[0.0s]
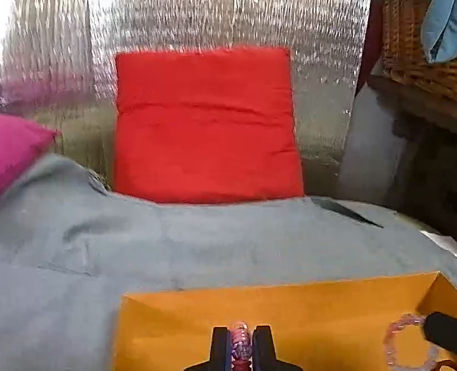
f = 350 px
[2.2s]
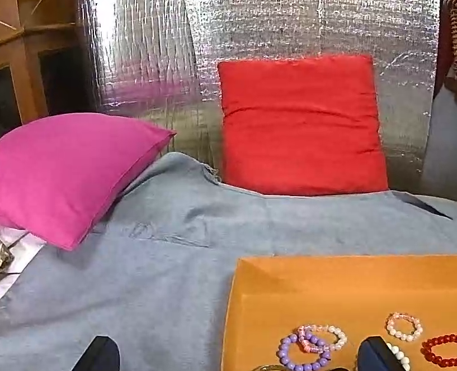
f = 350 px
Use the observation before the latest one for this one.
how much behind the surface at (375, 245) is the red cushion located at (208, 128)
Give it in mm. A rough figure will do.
198 mm
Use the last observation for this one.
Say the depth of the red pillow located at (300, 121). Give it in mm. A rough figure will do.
813 mm
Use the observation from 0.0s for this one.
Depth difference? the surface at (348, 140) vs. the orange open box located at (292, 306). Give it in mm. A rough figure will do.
636 mm
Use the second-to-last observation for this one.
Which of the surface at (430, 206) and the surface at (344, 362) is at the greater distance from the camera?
the surface at (430, 206)
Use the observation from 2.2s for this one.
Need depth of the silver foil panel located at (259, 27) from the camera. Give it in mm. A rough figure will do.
856 mm
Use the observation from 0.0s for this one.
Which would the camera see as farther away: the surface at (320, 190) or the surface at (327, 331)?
the surface at (320, 190)
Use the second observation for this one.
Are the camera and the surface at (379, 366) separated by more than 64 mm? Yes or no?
yes
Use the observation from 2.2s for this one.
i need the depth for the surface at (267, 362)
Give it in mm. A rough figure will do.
333 mm
